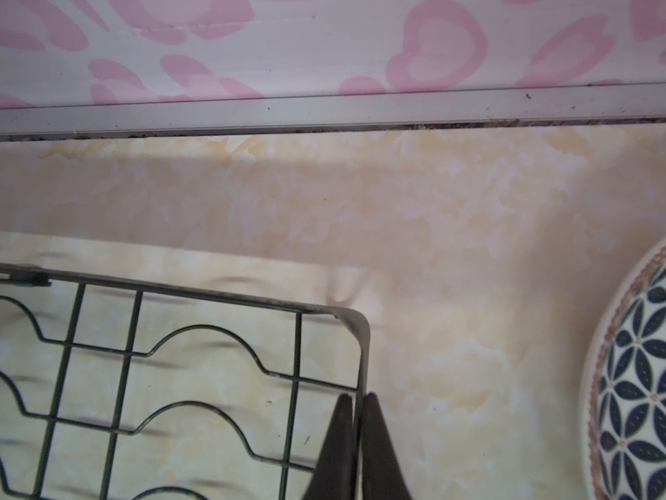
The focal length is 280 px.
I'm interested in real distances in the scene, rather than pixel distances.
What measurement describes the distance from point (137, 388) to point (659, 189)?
0.318m

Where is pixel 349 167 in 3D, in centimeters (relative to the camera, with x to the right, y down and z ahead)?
(1.1, -4.8, 17.4)

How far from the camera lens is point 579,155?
0.152 metres

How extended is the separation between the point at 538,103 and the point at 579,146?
0.122ft

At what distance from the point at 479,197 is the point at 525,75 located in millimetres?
84

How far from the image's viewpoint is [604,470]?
4.27 inches

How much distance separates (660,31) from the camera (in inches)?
5.23

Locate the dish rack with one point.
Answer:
[364, 346]

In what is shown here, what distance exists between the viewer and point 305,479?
153mm

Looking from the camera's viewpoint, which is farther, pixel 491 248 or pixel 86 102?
pixel 86 102

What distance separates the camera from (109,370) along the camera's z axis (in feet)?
0.590

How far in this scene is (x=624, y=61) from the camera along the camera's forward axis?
0.496 ft

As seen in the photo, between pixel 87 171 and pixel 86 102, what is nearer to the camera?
pixel 87 171

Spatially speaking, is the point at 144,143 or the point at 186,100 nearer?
the point at 144,143

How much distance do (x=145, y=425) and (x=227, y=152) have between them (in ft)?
0.532

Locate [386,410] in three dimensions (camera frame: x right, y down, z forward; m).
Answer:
(0.030, 0.082, 0.151)

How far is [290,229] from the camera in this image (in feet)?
0.576

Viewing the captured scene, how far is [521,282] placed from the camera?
5.80 inches
